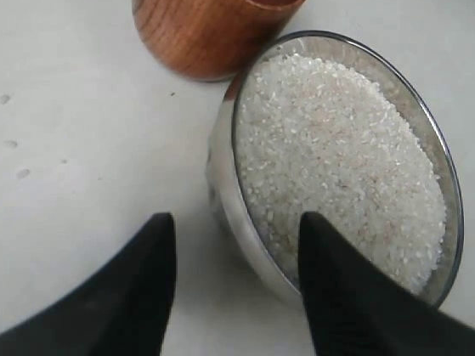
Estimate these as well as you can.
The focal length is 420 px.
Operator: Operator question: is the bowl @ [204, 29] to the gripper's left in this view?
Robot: yep
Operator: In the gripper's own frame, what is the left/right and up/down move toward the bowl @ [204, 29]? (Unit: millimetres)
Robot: left: 14 millimetres; up: 50 millimetres
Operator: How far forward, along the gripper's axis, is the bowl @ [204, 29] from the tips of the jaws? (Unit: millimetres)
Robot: 88 millimetres
